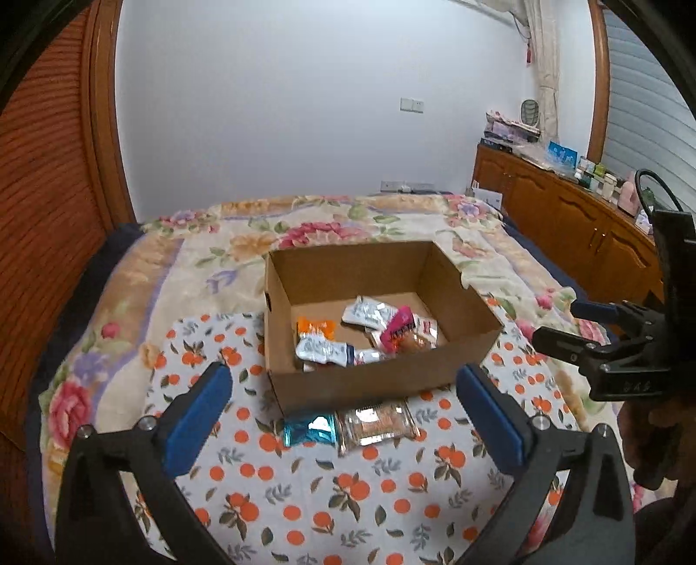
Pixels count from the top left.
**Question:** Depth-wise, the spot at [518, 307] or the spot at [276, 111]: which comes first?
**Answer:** The spot at [518, 307].

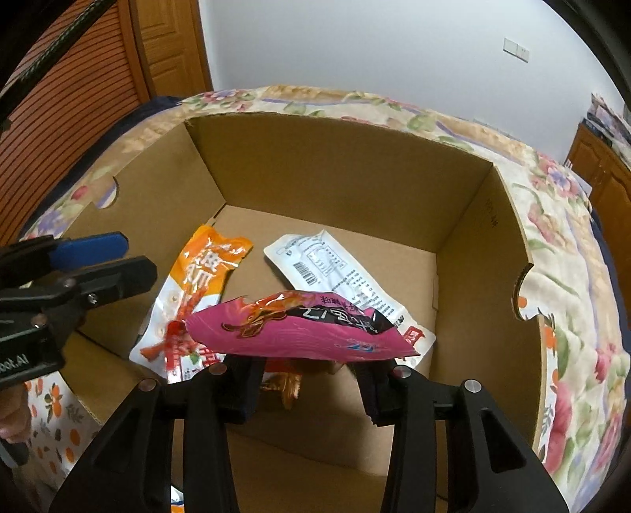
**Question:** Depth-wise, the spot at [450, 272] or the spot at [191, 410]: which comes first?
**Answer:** The spot at [191, 410].

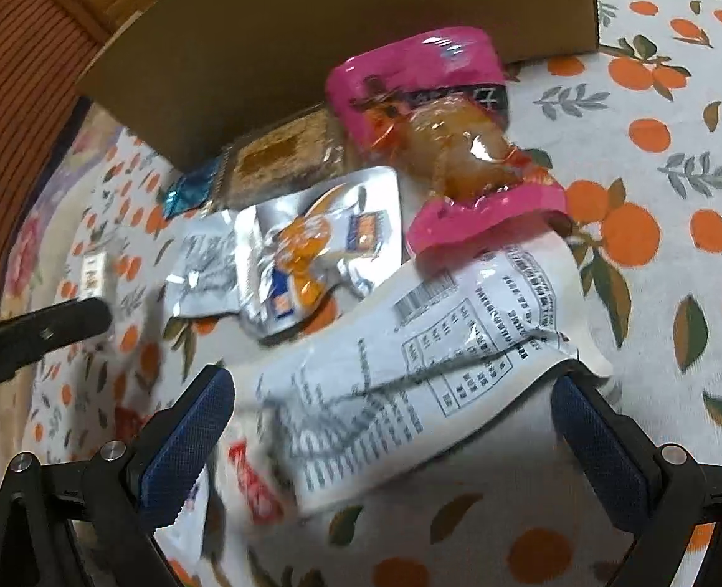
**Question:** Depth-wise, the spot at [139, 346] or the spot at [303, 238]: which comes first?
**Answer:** The spot at [303, 238].

